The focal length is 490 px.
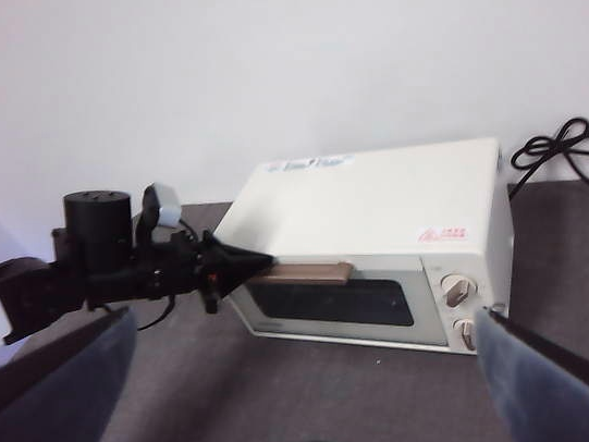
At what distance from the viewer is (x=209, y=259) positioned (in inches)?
21.61

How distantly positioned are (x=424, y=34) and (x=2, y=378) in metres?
0.757

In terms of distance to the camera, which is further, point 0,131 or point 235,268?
point 0,131

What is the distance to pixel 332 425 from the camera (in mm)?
618

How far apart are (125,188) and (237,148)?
376 mm

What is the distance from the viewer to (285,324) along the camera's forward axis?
0.705 metres

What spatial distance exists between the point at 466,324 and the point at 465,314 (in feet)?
0.056

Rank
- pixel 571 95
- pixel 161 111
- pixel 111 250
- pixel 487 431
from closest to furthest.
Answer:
pixel 111 250
pixel 487 431
pixel 571 95
pixel 161 111

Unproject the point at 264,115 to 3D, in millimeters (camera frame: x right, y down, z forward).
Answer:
(-58, -202, 944)

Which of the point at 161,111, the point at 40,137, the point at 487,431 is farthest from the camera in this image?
the point at 40,137

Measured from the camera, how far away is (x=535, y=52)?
0.698 metres

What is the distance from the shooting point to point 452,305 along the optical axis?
1.710ft

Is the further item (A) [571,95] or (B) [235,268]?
(A) [571,95]

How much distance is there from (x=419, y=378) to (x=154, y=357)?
44.2 centimetres

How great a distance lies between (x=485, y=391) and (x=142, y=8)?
2.677ft

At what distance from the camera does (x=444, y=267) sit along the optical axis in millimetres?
507

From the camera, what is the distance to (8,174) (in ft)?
4.481

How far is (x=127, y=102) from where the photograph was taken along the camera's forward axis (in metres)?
1.038

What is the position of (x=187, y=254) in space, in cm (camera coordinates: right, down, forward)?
(-11.6, 3.6, 54.0)

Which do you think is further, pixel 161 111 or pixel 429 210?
pixel 161 111

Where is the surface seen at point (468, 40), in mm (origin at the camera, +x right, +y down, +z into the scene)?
(257, -266, 719)

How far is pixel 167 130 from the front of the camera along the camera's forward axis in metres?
1.054
